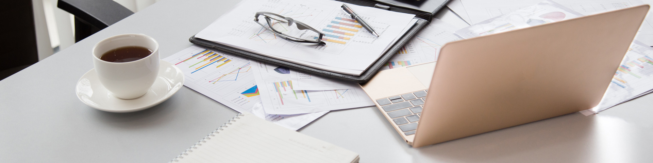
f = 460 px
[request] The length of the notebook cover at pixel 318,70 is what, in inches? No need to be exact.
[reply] I'd say 14 in.
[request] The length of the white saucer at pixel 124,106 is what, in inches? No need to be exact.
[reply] I'd say 6 in.
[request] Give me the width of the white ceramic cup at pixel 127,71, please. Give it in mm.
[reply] roughly 86 mm
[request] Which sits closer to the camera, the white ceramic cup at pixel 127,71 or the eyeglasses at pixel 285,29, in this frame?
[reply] The white ceramic cup is nearer.
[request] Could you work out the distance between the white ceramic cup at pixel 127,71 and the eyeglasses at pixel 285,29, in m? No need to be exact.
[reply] Looks like 0.28 m.
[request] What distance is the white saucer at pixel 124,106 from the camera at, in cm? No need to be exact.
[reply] That's 58 cm.
